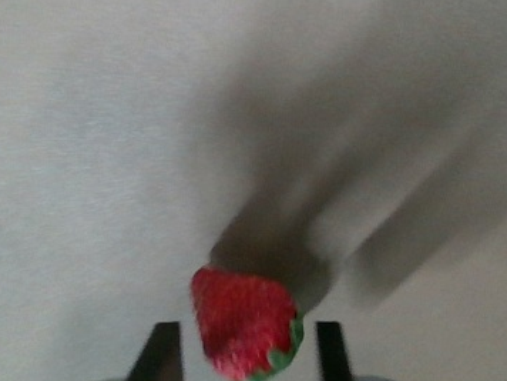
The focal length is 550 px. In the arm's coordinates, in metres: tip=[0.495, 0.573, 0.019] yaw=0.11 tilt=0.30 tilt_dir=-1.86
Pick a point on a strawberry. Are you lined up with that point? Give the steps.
Strawberry: pixel (249, 324)
Going straight down, the gripper lands at: (247, 348)
Gap right in the picture ≈ 0.003 m
Gap up in the picture ≈ 0.019 m
Picture right, in the arm's axes = (cos(yaw), sin(yaw)) = (cos(0.11), sin(0.11)) = (0.994, 0.110)
Picture up, in the arm's axes = (-sin(yaw), cos(yaw)) = (-0.110, 0.994)
Move = gap right * picture right + gap up * picture up = 0.003 * (0.994, 0.110) + 0.019 * (-0.110, 0.994) = (0.001, 0.019) m
New position = tip + move = (0.495, 0.573) + (0.001, 0.019) = (0.496, 0.592) m
Distance to move = sqrt(0.001^2 + 0.019^2) = 0.019 m
Lined up (within 0.02 m)? 0.019 < 0.02, so yes
